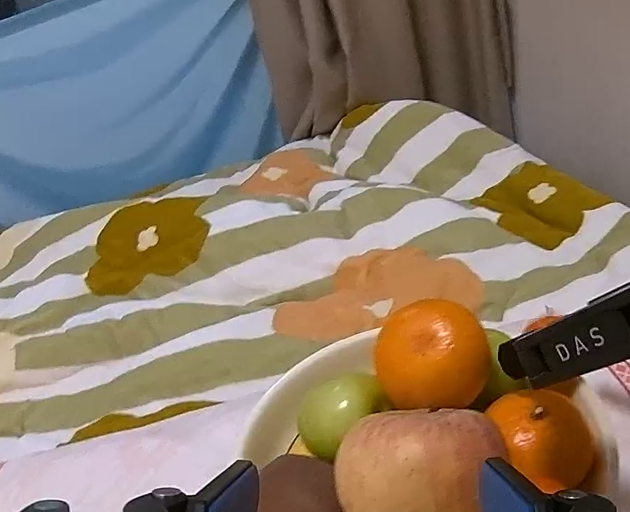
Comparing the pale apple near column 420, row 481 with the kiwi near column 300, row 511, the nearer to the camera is the pale apple.
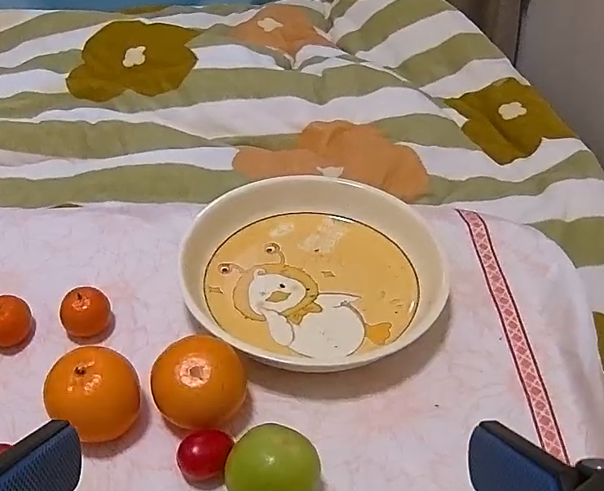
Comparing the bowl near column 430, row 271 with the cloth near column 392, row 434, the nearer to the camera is the cloth.
